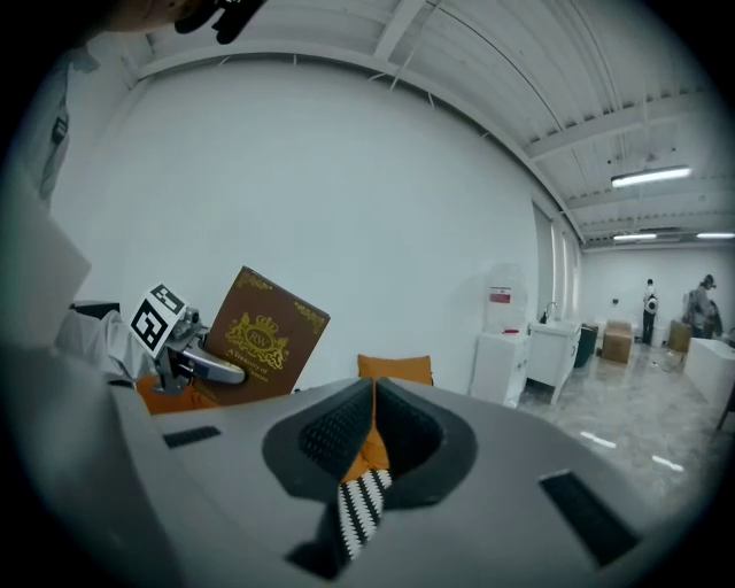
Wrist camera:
Tell me if point column 445, row 153 is beyond 23 in from the camera.
=> yes
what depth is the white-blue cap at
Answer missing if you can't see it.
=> missing
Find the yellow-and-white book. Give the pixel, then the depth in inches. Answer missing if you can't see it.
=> missing
Depth estimate for point column 492, row 264, please.
=> Around 46.6 in.
